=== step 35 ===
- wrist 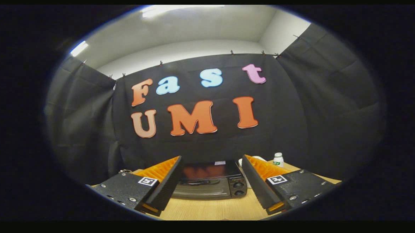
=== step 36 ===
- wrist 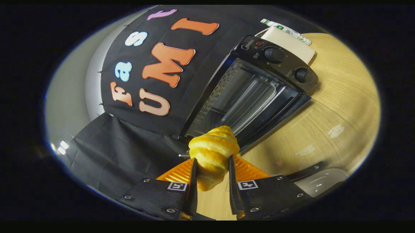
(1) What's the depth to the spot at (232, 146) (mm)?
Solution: approximately 141 millimeters
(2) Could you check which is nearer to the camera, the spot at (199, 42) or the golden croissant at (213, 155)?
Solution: the golden croissant at (213, 155)
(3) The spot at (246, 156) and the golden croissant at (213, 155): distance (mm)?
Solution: approximately 202 millimeters
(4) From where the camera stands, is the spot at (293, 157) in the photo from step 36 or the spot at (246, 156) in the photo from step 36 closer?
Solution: the spot at (293, 157) in the photo from step 36
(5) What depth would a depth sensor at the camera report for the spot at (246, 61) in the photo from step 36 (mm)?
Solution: approximately 164 millimeters
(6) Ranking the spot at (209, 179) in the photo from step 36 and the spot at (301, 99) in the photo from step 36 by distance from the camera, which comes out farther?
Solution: the spot at (301, 99) in the photo from step 36
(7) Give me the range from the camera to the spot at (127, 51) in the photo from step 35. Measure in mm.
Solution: approximately 1491 millimeters
